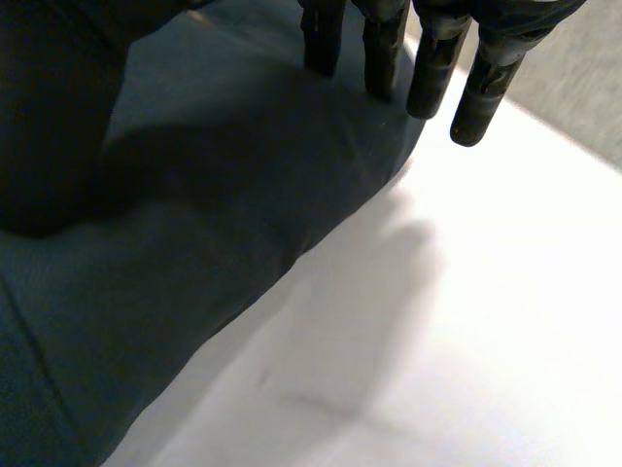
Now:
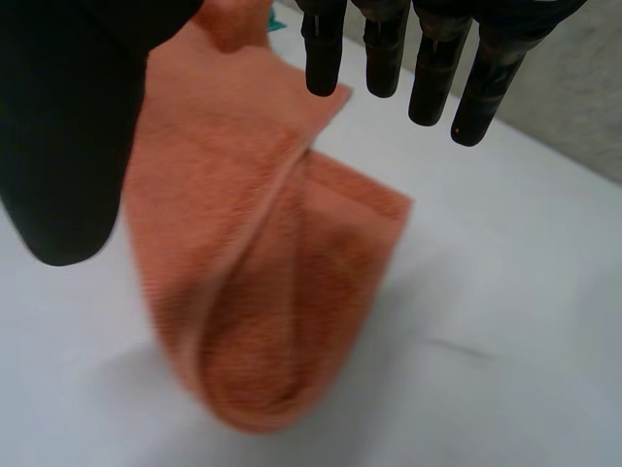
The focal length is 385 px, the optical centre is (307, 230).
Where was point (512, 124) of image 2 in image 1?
[516, 101]
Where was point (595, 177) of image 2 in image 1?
[610, 171]
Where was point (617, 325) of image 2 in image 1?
out of view
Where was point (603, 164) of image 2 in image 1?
[621, 156]
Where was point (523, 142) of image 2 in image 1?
[526, 122]
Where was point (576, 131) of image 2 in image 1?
[593, 114]
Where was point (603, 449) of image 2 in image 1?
out of view
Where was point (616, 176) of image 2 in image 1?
out of view
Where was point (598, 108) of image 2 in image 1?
out of view
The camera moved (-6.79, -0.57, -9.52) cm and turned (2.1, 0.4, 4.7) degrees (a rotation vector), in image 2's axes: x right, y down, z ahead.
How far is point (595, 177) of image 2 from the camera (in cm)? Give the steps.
Same point in image 1: (610, 171)
Lens distortion: small
Without the rotation = (610, 171) rotated by (-2.1, -0.4, -4.7) degrees = (599, 161)
Parallax in y = 161 - 177 = -16 px
Pixels from centre = 161 - 230 = -69 px
Depth = (focal length × move down - pixels from centre × move ahead) / parallax = (385 × (-0.57) - (-69) × (-9.52)) / (-16) = (-219.45 - 656.88) / (-16) = -876.33 / (-16) = 54.8 cm
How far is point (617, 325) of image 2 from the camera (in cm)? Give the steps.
Same point in image 1: out of view, so can't triangulate
Depth by eye ≈ 27.1 cm
